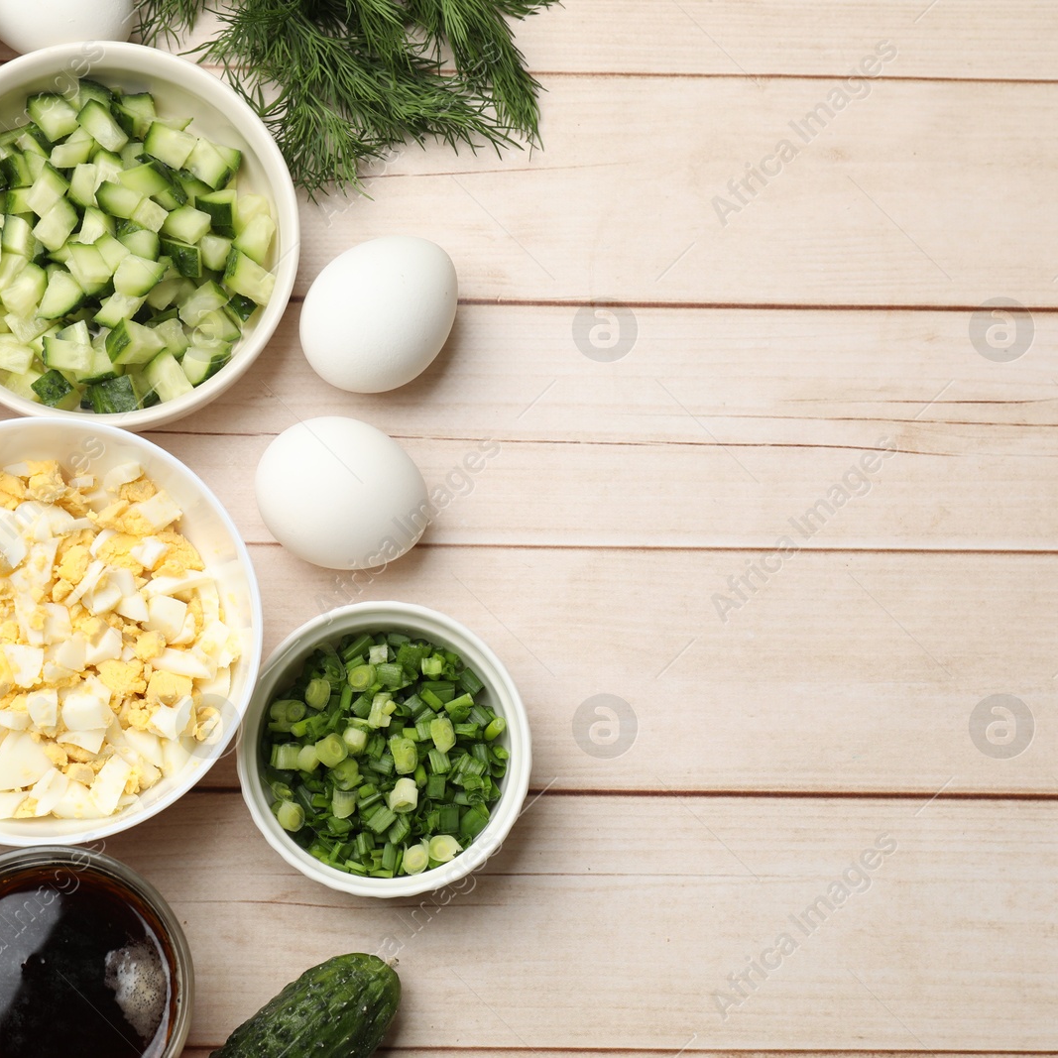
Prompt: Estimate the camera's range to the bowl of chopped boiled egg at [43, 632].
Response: 48.1 centimeters

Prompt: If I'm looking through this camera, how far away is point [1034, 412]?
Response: 56.6 centimeters

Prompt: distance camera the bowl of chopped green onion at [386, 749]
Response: 51.1 centimeters

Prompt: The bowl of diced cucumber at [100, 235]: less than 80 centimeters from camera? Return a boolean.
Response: true

